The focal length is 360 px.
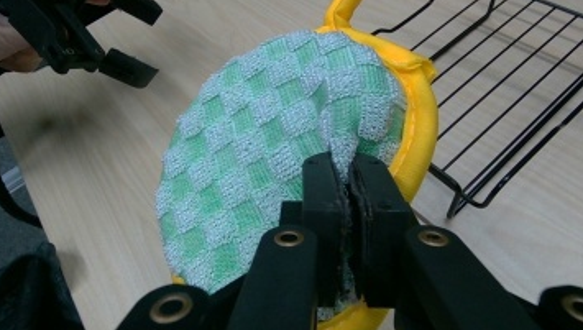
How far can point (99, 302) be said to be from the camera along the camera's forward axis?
259mm

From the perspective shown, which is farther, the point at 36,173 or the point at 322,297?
the point at 36,173

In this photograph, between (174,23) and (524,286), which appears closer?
(524,286)

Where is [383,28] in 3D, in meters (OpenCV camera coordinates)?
(0.092, -0.136, 0.350)

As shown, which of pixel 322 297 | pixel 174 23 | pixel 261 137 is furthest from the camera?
pixel 174 23

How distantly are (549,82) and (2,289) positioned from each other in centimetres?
44.3

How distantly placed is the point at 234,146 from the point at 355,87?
4.6 centimetres

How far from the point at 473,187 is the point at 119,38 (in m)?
0.425

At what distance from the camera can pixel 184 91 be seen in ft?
1.192

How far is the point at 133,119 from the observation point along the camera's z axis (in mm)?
356

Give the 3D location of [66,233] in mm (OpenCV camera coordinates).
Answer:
(-182, 56, 298)

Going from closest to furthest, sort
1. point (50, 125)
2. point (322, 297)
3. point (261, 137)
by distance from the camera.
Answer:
point (322, 297) < point (261, 137) < point (50, 125)

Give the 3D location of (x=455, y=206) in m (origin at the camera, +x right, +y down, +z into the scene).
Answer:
(0.102, 0.026, 0.217)

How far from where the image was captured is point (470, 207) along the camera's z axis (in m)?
0.239

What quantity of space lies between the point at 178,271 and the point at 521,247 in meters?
0.209

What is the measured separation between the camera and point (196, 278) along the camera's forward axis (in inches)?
4.33

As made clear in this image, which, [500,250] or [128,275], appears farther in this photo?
[128,275]

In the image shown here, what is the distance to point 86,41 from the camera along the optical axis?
270 millimetres

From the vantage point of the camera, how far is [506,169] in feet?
0.813

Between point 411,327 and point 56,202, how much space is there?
1.103 feet

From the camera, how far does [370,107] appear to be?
0.097 m

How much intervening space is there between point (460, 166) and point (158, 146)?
0.838ft

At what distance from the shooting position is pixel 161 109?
1.168 ft
